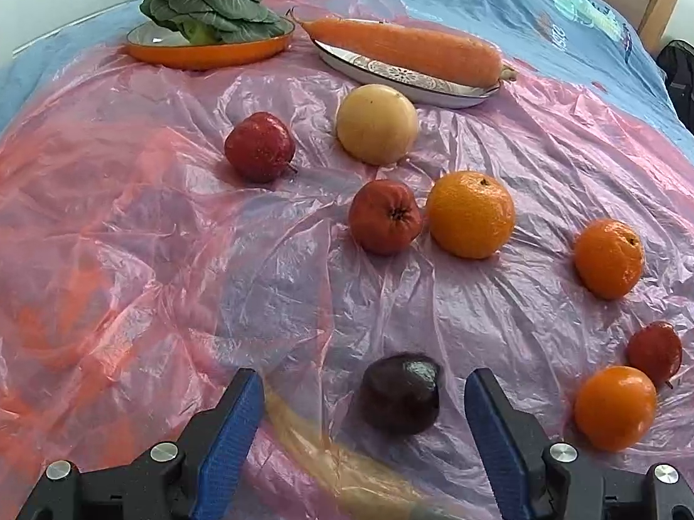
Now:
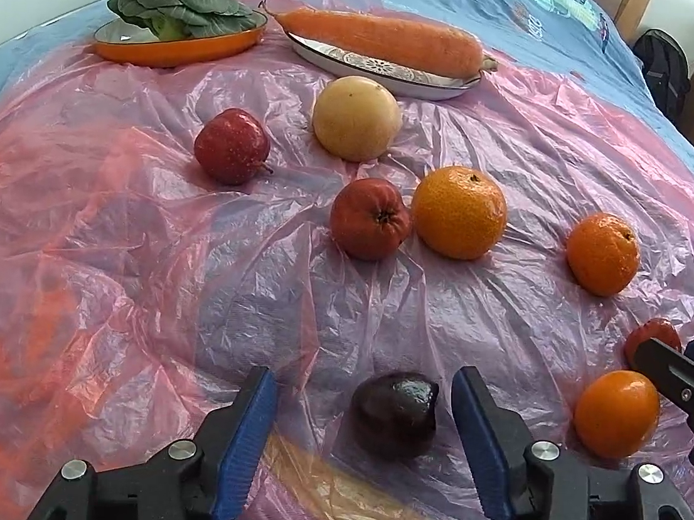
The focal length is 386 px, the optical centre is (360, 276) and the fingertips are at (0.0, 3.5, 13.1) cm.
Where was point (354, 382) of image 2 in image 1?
[365, 362]
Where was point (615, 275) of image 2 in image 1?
[619, 279]
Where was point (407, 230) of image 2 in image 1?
[419, 228]
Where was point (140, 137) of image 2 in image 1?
[174, 136]
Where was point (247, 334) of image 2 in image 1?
[265, 312]
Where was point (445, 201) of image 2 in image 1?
[456, 202]
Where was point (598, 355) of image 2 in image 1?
[600, 354]
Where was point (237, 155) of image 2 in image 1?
[264, 155]
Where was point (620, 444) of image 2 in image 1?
[616, 435]
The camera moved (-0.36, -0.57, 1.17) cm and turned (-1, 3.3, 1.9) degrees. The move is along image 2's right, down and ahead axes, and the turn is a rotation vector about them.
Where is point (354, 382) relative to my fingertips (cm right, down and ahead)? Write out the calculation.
In image 1: (365, 362)
Lens distortion: small
With the camera's turn undone = (365, 362) rotated by (1, -3.3, -1.9) degrees = (346, 355)
Shift in y = 355 - 382 = -27 px
Pixels from centre = 355 - 276 = 79 px
Depth = (focal length · move down - pixels from centre · move ahead) / shift = (386 · (-0.57) - 79 · 1.17) / (-27) = (-220.02 - 92.43) / (-27) = -312.45 / (-27) = 11.6 cm
Right of the camera = (x - centre x) · depth / focal length = (354 - 360) · 11.6 / 386 = -0.2 cm
Down from the camera = (y - centre y) · depth / focal length = (382 - 276) · 11.6 / 386 = 3.2 cm
Offset = (right, down, depth) - fingertips = (-0.2, 3.2, 11.6) - (0.0, 3.5, 13.1) = (-0.2, -0.3, -1.5) cm
Is that point where the fingertips would close? yes
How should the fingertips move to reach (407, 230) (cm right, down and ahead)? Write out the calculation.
In image 1: (419, 228)
Lens distortion: small
With the camera's turn undone = (419, 228) rotated by (1, -3.3, -1.9) degrees = (395, 220)
Shift in x = 395 - 407 = -12 px
Pixels from centre = 395 - 360 = 35 px
Depth = (focal length · move right - pixels from centre · move ahead) / shift = (386 · (-0.36) - 35 · 1.17) / (-12) = (-138.96 - 40.95) / (-12) = -179.91 / (-12) = 15.0 cm
Right of the camera = (x - centre x) · depth / focal length = (407 - 360) · 15.0 / 386 = 1.8 cm
Down from the camera = (y - centre y) · depth / focal length = (230 - 276) · 15.0 / 386 = -1.8 cm
Offset = (right, down, depth) - fingertips = (1.8, -1.8, 15.0) - (0.0, 3.5, 13.1) = (1.8, -5.3, 1.9) cm
Is that point where the fingertips would close? no
